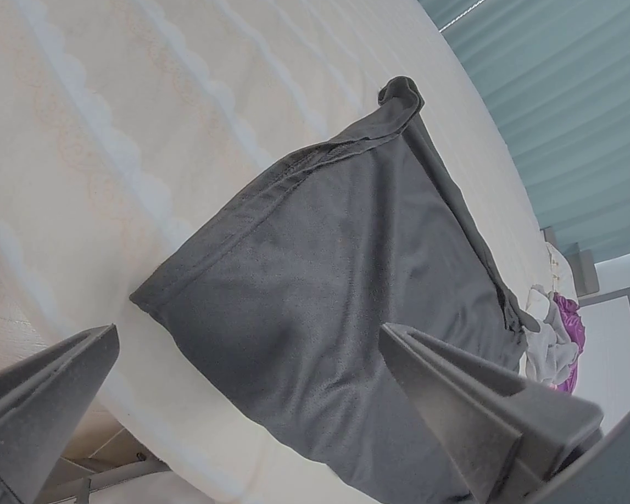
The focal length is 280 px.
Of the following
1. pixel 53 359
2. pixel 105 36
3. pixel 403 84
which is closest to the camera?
pixel 53 359

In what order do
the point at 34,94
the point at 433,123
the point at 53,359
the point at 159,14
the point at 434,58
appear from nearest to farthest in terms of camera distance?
1. the point at 53,359
2. the point at 34,94
3. the point at 159,14
4. the point at 433,123
5. the point at 434,58

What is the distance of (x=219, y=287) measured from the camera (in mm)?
144

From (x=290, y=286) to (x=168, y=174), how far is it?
3.77 inches

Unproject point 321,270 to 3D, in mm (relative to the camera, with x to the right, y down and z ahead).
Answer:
(4, 13, 193)

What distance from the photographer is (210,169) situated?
0.488 ft

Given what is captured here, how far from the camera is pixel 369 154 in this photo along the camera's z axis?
260 mm

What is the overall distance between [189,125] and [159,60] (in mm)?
51

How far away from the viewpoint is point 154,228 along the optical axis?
0.124 m

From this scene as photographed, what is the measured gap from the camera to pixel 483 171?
61.5 cm

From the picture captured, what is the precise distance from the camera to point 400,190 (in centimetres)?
28.7

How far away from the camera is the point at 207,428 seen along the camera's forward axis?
0.136 metres

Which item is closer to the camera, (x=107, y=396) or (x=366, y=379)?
(x=107, y=396)

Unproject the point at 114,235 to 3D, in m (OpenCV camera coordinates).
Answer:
(-0.092, -0.005, 0.111)

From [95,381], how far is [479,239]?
0.489 m

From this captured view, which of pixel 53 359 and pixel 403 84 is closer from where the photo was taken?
pixel 53 359

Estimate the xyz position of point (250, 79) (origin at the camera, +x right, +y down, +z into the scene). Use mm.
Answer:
(-44, -126, 180)

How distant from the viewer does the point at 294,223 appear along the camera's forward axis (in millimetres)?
184

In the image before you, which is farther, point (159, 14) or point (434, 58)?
point (434, 58)

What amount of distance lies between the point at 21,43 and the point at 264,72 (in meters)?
0.172

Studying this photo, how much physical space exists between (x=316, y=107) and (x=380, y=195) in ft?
0.317

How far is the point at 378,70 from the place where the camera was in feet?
1.135

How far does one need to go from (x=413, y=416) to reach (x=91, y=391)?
258 mm
